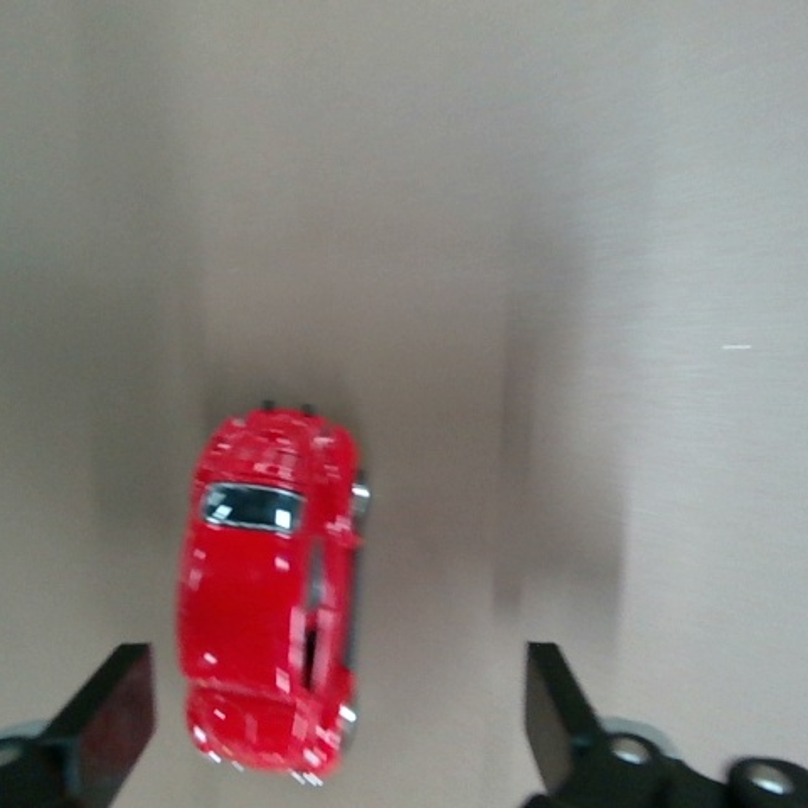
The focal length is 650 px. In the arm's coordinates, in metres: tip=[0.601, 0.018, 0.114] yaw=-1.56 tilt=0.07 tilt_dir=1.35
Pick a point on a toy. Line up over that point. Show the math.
Toy: at (271, 591)
Spot straight below the gripper: (341, 653)
Gap right in the picture ≈ -0.015 m
Gap up in the picture ≈ 0.020 m
Picture right, in the arm's axes = (cos(yaw), sin(yaw)) = (cos(-1.56), sin(-1.56)) = (0.011, -1.000)
Picture up, in the arm's axes = (-sin(yaw), cos(yaw)) = (1.000, 0.011)
Move = gap right × picture right + gap up × picture up = -0.015 × (0.011, -1.000) + 0.020 × (1.000, 0.011) = (0.020, 0.015) m
Target = tip + move = (0.601, 0.018) + (0.020, 0.015) = (0.621, 0.033) m
Distance to move = √(0.020² + 0.015²) = 0.025 m
Lined up before the move (within 0.02 m)? 0.025 ≥ 0.02, so no
